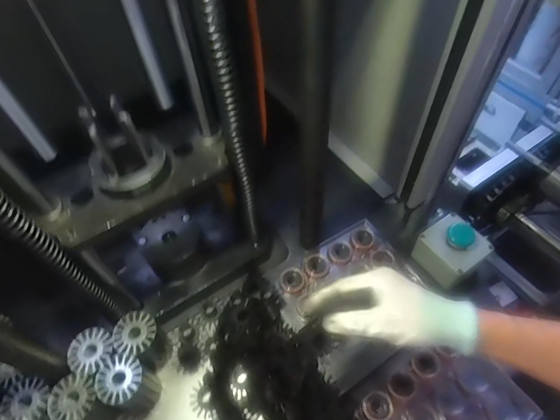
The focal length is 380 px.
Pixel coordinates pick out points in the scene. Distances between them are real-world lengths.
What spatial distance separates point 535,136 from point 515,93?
32.5 centimetres

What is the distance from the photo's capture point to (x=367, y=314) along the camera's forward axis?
0.372 m

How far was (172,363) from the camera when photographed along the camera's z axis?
20.59 inches

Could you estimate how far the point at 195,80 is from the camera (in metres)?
0.391

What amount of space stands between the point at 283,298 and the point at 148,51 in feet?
1.254

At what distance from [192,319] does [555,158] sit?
0.652 m

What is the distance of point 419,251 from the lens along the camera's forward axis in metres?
0.572

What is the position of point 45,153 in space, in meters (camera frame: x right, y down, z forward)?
(-0.214, -0.052, 0.352)

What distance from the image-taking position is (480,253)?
21.32 inches

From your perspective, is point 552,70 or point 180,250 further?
point 552,70

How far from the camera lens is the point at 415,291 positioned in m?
0.373

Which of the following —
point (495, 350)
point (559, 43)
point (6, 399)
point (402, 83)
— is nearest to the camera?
point (495, 350)

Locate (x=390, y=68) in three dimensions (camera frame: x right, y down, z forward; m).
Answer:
(0.157, -0.201, 0.546)

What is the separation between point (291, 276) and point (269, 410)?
18.4cm

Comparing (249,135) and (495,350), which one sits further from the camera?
(249,135)

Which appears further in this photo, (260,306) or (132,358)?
(260,306)

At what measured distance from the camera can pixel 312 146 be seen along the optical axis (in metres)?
0.443

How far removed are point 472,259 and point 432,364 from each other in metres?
0.157

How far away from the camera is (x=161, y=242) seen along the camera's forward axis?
533 millimetres

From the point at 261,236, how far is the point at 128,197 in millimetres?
248

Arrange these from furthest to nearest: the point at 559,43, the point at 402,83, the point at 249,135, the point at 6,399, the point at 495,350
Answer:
the point at 559,43
the point at 249,135
the point at 402,83
the point at 6,399
the point at 495,350

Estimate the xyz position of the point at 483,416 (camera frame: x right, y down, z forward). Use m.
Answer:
(0.262, 0.266, 0.487)

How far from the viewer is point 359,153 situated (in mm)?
698
